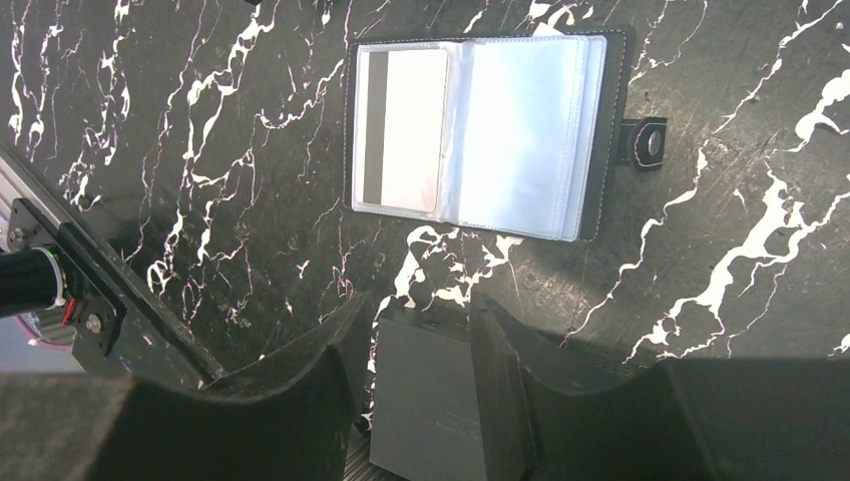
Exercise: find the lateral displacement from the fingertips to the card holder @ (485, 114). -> 1.3 inches right
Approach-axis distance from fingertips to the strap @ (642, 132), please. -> 2.2 inches
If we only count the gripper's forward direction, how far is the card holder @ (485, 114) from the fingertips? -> 4.4 inches
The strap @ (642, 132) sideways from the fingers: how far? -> 3.4 inches right
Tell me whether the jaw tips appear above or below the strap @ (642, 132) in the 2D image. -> below
